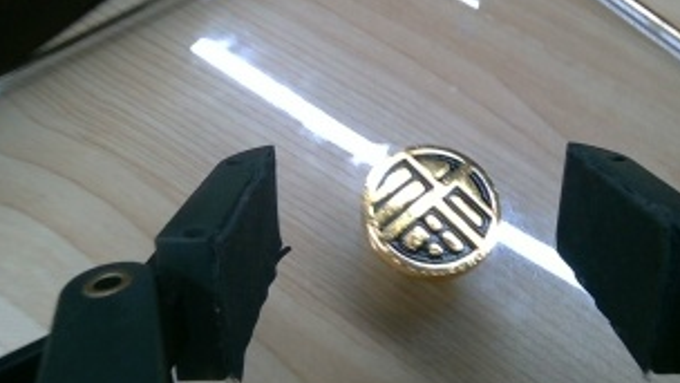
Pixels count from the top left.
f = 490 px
How wide is the round gold knob, for grasping purposes?

About 3.2 centimetres

What distance is the round gold knob from the camera at?

About 11.9 centimetres

